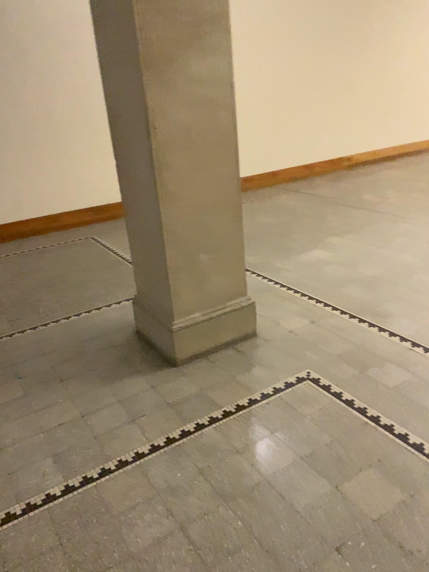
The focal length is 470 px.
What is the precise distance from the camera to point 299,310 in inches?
133

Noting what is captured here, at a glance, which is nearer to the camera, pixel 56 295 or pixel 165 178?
pixel 165 178

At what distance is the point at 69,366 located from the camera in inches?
115

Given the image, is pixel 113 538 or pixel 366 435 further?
pixel 366 435

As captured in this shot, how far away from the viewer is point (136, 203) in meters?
2.70

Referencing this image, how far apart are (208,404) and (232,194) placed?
1.19m

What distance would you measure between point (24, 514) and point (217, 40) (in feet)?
7.70

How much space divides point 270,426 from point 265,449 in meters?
0.15

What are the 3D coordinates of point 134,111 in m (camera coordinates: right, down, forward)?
(-0.42, -0.89, 2.51)

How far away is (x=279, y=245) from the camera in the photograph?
15.5 feet

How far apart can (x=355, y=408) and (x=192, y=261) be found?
118 centimetres

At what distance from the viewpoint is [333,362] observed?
274 cm

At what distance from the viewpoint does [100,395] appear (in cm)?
262

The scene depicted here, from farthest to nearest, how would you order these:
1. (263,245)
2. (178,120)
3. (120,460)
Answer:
(263,245) > (178,120) > (120,460)

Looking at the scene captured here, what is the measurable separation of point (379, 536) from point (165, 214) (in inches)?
69.5

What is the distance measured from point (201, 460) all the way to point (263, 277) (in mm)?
2108

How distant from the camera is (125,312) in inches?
142

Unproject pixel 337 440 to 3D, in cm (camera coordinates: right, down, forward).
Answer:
(56, 73, 214)

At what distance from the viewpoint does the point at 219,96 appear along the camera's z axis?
99.0 inches

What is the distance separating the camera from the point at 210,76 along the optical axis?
246cm

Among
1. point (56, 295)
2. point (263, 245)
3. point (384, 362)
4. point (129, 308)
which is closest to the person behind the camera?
point (384, 362)

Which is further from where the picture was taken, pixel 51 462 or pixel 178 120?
pixel 178 120

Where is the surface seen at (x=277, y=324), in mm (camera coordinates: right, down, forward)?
(431, 300, 3213)
